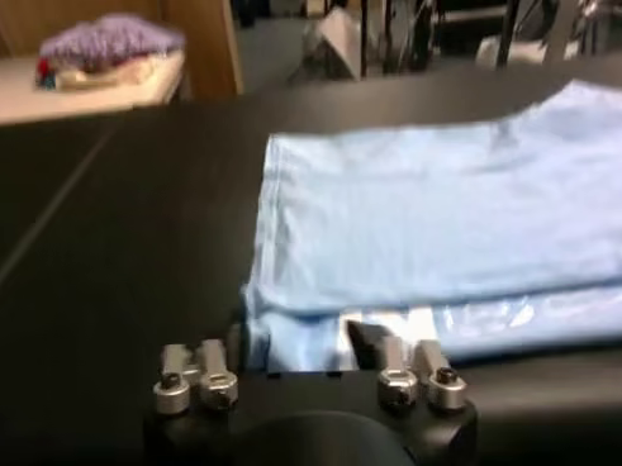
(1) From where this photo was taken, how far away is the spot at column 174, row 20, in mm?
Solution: 1253 mm
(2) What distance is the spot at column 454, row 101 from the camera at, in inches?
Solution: 24.8 in
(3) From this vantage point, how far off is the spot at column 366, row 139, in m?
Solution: 0.518 m
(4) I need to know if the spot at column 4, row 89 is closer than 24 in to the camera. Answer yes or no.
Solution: No
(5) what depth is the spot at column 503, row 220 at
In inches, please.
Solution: 14.9 in
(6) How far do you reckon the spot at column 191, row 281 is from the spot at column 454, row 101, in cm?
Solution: 48.6 cm
